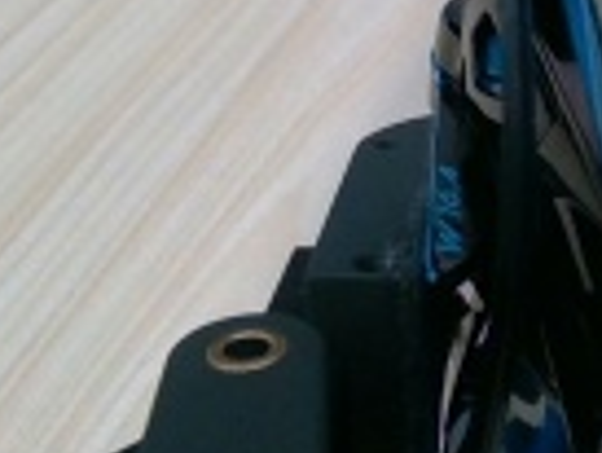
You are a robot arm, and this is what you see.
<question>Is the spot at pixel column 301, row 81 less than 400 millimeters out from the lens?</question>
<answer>Yes</answer>
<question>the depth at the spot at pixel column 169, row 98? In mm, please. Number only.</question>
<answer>251</answer>
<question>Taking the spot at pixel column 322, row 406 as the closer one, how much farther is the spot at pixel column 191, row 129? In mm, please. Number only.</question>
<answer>175</answer>
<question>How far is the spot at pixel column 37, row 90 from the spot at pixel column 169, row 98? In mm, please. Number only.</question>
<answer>40</answer>
